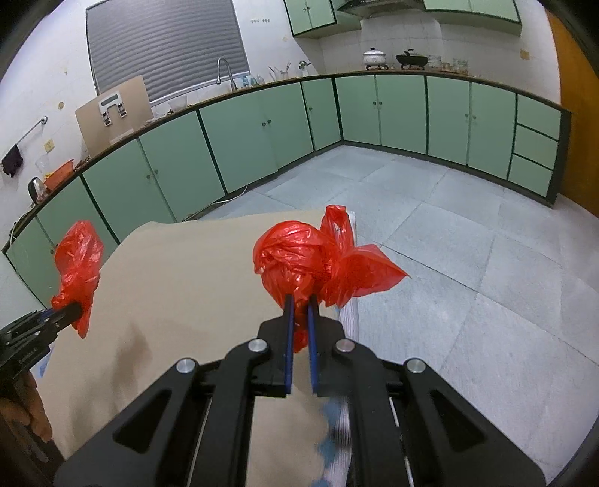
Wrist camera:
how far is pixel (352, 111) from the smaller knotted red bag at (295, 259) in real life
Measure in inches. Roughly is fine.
88 inches.
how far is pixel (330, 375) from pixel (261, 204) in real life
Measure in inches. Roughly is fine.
60 inches.
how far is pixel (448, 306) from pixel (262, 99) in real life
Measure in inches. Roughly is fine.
68 inches.
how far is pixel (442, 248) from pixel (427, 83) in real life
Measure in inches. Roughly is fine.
51 inches.
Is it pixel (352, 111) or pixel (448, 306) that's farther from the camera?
Pixel (352, 111).
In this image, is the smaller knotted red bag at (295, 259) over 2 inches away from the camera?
Yep.
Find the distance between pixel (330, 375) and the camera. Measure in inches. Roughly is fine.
3 inches.
